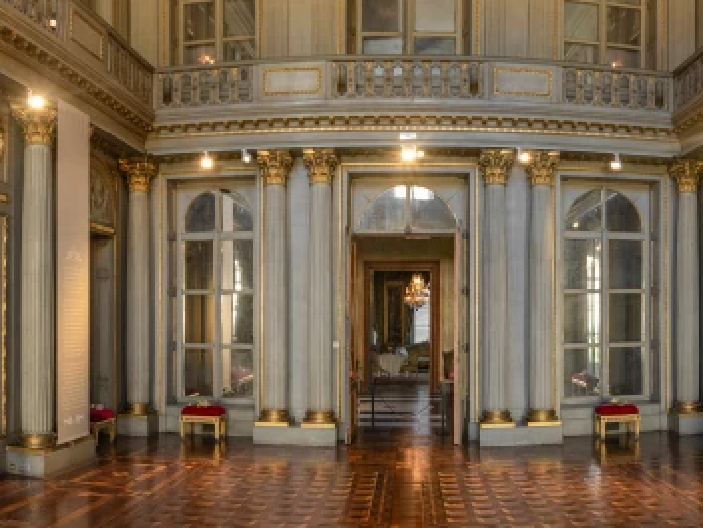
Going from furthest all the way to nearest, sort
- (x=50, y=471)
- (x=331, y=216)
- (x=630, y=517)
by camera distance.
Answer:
1. (x=331, y=216)
2. (x=50, y=471)
3. (x=630, y=517)

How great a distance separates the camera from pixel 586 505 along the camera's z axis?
7.19 meters

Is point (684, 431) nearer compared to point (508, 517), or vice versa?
point (508, 517)

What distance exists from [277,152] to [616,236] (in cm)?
511

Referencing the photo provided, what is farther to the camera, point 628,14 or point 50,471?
point 628,14

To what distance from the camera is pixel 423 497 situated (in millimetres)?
7624

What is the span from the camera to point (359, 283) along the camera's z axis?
44.3 ft

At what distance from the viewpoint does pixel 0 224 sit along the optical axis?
29.3 ft

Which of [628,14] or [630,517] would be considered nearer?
[630,517]

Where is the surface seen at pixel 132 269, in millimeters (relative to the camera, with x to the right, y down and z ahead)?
(-3191, 76, 11465)

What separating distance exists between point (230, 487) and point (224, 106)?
17.5ft

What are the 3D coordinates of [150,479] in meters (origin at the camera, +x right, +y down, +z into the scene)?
(-2.19, 2.36, 8.64)

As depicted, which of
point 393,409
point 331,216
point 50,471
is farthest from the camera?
point 393,409

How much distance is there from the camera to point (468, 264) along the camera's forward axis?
35.0 feet

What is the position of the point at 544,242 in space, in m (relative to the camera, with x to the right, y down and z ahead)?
(2.76, -0.32, 10.58)

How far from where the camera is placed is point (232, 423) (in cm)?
1118

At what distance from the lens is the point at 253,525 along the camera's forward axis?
22.1 ft

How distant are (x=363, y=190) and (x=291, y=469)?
4028 mm

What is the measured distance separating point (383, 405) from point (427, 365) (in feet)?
16.8

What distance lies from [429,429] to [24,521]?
20.5 ft

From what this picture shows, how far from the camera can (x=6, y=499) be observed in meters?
7.81

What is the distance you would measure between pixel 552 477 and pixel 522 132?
15.3 ft

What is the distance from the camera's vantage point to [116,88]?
998cm
